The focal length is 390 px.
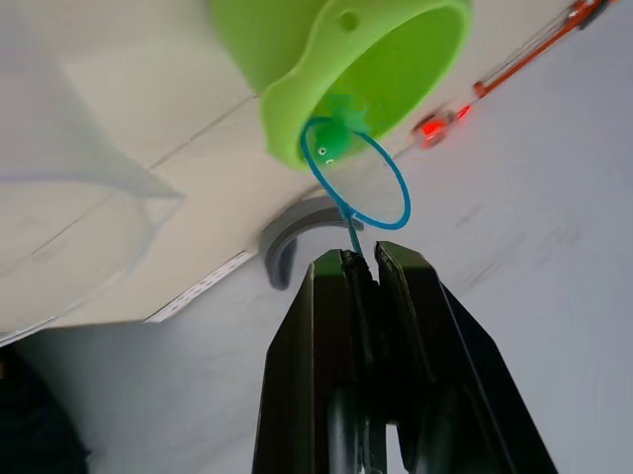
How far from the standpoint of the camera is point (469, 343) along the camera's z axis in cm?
6.3

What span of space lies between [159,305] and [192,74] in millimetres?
462

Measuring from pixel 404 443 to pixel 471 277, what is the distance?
522 mm

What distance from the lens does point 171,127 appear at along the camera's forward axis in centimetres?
23.3

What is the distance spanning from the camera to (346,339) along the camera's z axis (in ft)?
0.201

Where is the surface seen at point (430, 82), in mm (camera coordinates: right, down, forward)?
(53, -71, 182)

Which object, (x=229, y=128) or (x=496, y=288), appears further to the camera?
(x=496, y=288)

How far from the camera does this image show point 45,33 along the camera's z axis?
0.146 m

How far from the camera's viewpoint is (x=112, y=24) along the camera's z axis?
15.7 centimetres

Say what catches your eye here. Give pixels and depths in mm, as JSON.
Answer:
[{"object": "small green fish", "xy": [333, 141], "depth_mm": 180}]

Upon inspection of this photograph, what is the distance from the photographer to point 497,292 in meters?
0.539

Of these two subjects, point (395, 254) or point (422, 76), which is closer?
point (395, 254)

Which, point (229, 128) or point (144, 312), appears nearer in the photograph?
point (229, 128)

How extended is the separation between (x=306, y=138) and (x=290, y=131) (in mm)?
19

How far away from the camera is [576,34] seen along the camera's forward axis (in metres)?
0.539

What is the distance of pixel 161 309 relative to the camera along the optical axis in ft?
2.041

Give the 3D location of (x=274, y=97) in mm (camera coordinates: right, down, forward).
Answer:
(-15, -47, 134)

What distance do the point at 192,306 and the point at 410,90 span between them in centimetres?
58.1
